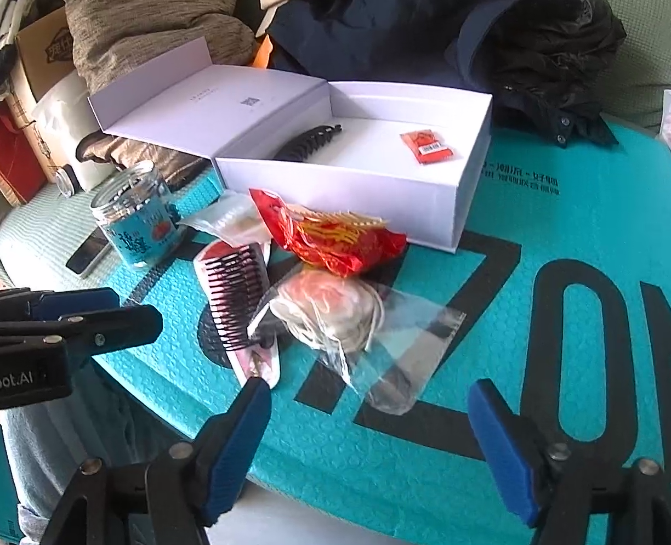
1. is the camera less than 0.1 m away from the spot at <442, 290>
No.
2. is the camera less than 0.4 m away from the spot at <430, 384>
Yes.
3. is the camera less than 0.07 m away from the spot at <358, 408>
No.
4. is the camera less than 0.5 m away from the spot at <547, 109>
Yes.
